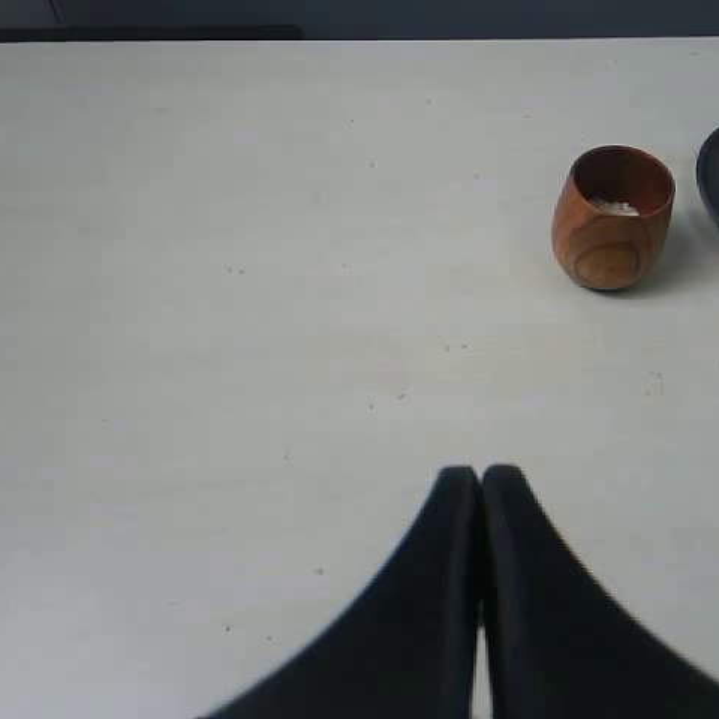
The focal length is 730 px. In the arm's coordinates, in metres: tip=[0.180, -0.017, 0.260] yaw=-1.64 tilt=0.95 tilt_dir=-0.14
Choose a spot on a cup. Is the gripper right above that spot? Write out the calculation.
Cup: pixel (608, 246)
Spot straight below the gripper: (414, 718)
Offset right in the image ≈ 0.108 m
Offset up in the image ≈ 0.254 m
Image right, in the arm's axes = (cos(yaw), sin(yaw)) = (cos(-1.64), sin(-1.64)) = (-0.069, -0.998)
Image up, in the arm's axes = (-sin(yaw), cos(yaw)) = (0.998, -0.069)
Move = offset right × image right + offset up × image up = 0.108 × (-0.069, -0.998) + 0.254 × (0.998, -0.069) = (0.246, -0.125) m
Target = tip + move = (0.180, -0.017) + (0.246, -0.125) = (0.426, -0.142) m
Distance to move = √(0.246² + (-0.125)²) = 0.276 m
Lined up (within 0.02 m)? 0.276 ≥ 0.02, so no
